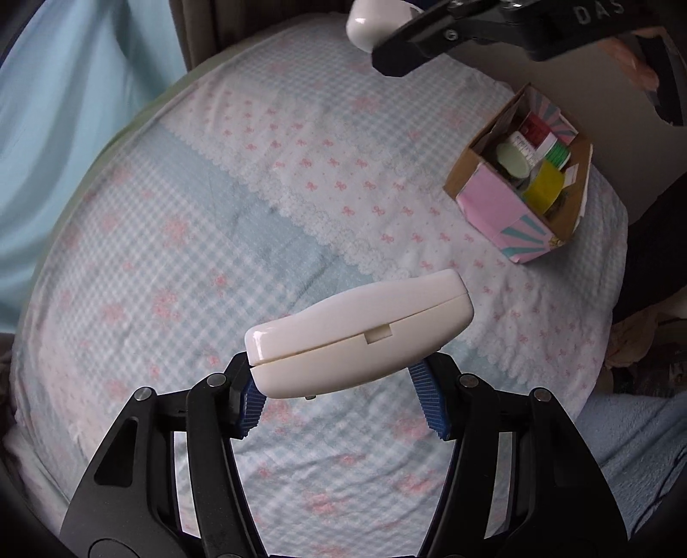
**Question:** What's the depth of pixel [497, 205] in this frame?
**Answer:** The range from the camera to pixel [497, 205] is 286 mm.

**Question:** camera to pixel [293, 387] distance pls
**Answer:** The camera is separated from pixel [293, 387] by 64 mm.

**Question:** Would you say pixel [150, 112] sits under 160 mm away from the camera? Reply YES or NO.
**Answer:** NO

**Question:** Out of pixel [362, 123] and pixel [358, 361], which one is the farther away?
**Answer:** Of pixel [362, 123] and pixel [358, 361], the camera is farther from pixel [362, 123].

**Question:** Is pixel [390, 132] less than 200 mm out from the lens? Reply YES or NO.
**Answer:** NO

